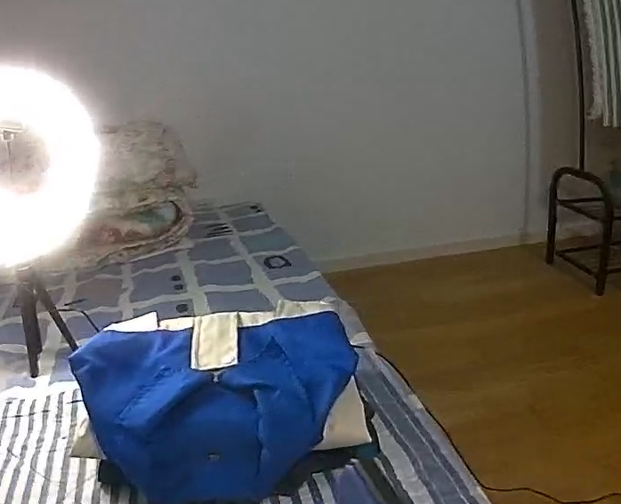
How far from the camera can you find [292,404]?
0.510 meters

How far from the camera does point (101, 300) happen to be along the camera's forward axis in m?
1.025

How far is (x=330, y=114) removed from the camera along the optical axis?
178.7 cm

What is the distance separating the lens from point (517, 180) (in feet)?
6.806

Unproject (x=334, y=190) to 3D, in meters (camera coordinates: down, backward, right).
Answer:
(-0.206, -1.864, 0.087)

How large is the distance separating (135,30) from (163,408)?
1.369 meters

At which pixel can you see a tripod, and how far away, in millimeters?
(5, 177), 743 millimeters

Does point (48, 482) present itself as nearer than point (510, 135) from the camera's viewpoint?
Yes

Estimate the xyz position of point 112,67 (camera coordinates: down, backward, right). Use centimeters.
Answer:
(-57.1, -151.8, -56.2)

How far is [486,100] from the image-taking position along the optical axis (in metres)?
1.954

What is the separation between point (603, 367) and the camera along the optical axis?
1.281 m

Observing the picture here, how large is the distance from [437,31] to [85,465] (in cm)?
179.3

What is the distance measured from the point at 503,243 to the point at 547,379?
95.2 cm

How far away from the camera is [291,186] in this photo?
181.0 centimetres

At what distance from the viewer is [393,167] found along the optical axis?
75.18 inches

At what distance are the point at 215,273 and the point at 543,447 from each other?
78.0 cm

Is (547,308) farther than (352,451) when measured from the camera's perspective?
Yes

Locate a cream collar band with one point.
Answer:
(215,341)

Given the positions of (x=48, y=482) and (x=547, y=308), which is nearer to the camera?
(x=48, y=482)
